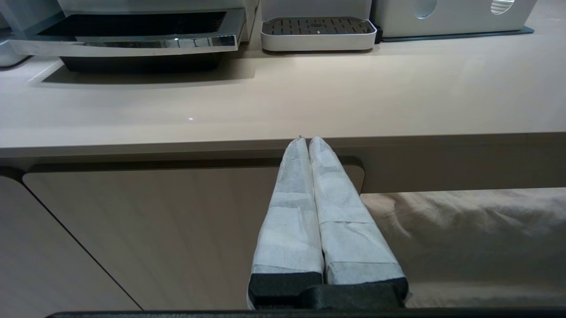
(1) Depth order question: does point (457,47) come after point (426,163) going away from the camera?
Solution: yes
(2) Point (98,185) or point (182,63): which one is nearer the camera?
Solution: point (98,185)
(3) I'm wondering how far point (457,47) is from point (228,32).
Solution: approx. 38.3 centimetres
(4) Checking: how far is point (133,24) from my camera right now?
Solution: approx. 41.3 centimetres
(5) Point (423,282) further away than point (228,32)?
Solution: yes
